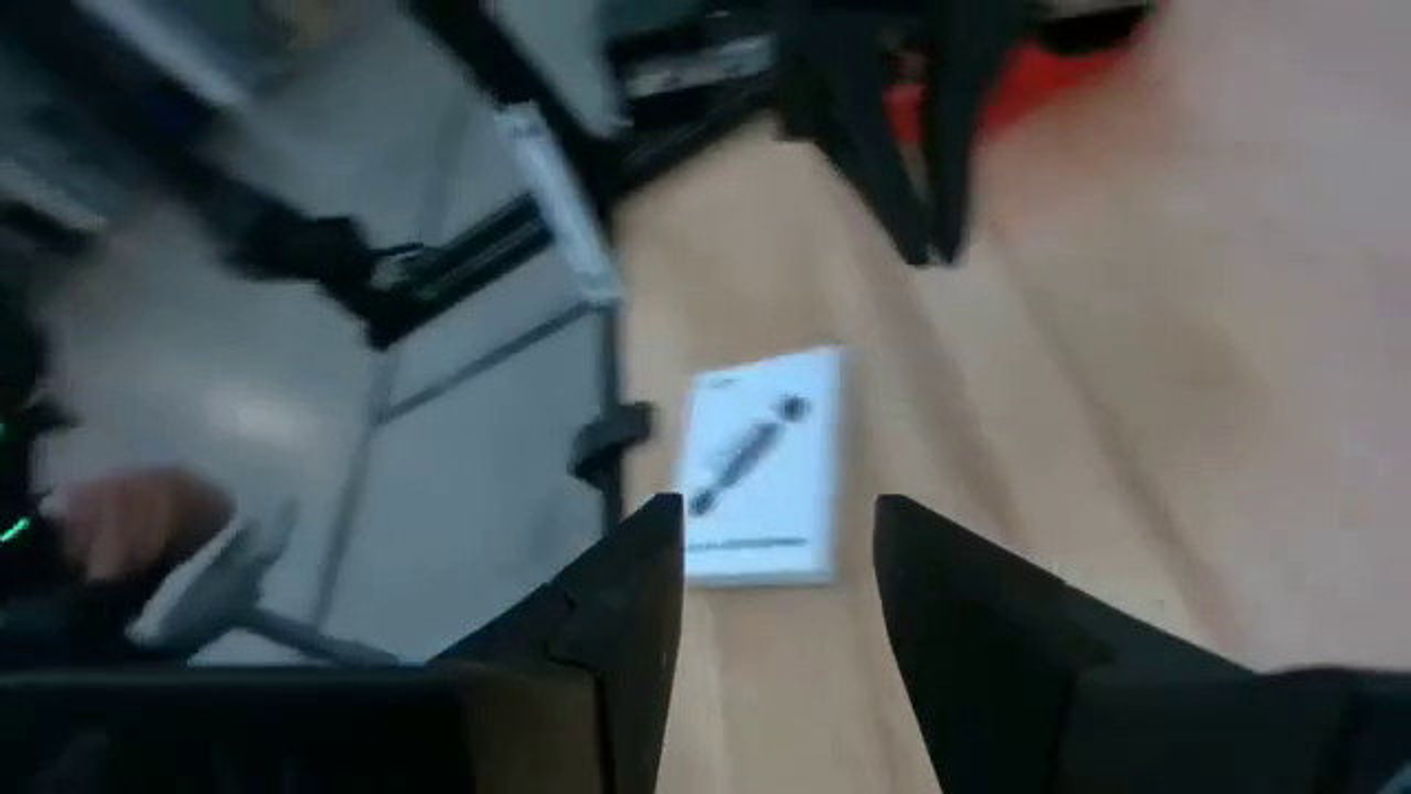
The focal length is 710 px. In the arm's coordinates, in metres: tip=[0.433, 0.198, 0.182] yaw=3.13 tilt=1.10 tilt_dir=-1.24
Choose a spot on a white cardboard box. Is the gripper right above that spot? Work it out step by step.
White cardboard box: at (757, 473)
Going straight down, the gripper lands at: (1052, 732)
Gap right in the image ≈ -0.095 m
Gap up in the image ≈ 0.120 m
Image right, in the arm's axes = (cos(yaw), sin(yaw)) = (cos(3.13), sin(3.13)) = (-1.000, 0.012)
Image up, in the arm's axes = (-sin(yaw), cos(yaw)) = (-0.012, -1.000)
Move = gap right × image right + gap up × image up = -0.095 × (-1.000, 0.012) + 0.120 × (-0.012, -1.000) = (0.094, -0.121) m
Goal = tip + move = (0.433, 0.198) + (0.094, -0.121) = (0.527, 0.077) m
Distance to move = √(0.094² + (-0.121)²) = 0.153 m
Lined up (within 0.02 m)? 0.153 ≥ 0.02, so no
